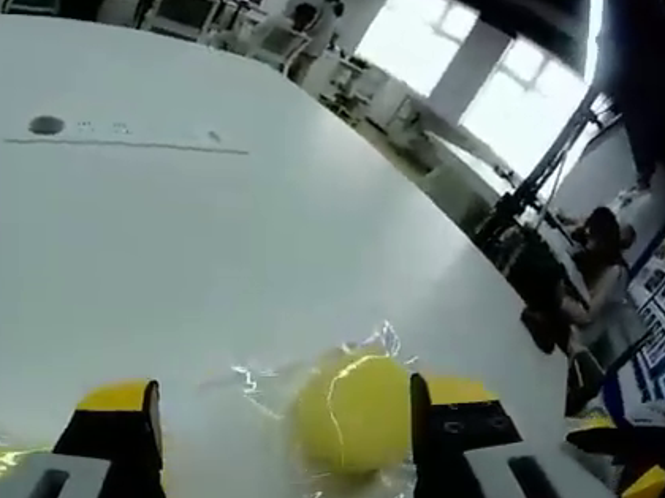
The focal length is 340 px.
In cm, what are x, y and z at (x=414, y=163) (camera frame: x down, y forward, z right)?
(-119.5, 459.1, 118.6)

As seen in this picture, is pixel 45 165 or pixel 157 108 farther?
pixel 157 108

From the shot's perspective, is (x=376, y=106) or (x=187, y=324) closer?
(x=187, y=324)

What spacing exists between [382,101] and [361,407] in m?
5.281

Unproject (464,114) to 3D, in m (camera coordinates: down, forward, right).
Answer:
(-1.903, 4.356, 1.990)

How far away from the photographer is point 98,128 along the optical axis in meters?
0.273

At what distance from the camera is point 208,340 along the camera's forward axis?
195 mm

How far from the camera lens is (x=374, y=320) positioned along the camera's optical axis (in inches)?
12.01

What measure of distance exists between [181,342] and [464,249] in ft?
1.822

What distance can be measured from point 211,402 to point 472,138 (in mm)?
4892

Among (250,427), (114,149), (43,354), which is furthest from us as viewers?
(114,149)

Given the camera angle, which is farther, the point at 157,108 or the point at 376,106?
the point at 376,106

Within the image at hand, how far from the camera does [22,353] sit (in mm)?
111

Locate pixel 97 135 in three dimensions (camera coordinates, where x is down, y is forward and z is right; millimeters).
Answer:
(-115, 265, -237)

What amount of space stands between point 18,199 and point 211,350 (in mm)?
184

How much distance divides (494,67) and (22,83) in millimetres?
5206

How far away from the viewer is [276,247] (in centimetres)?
30.3

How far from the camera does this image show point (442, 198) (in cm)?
288.0

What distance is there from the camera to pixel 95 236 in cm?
19.3

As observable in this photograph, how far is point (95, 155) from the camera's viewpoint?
0.246 m

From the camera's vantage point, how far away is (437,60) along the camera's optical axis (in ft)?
14.471

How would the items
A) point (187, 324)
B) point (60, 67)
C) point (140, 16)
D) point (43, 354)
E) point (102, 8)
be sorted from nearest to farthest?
point (43, 354) → point (187, 324) → point (60, 67) → point (102, 8) → point (140, 16)

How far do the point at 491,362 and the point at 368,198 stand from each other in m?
0.303
